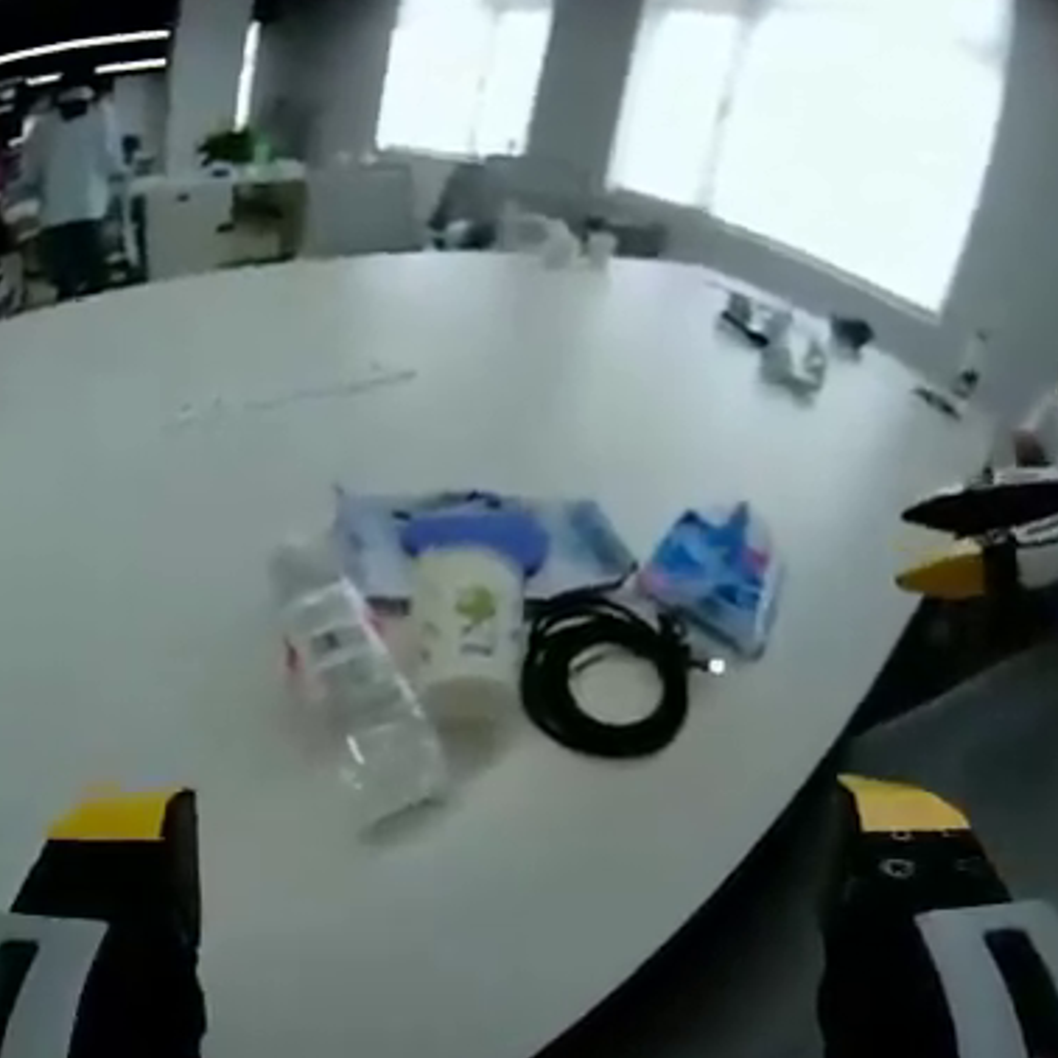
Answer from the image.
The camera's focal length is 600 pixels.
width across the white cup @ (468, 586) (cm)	5.3
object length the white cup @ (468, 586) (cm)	9.7
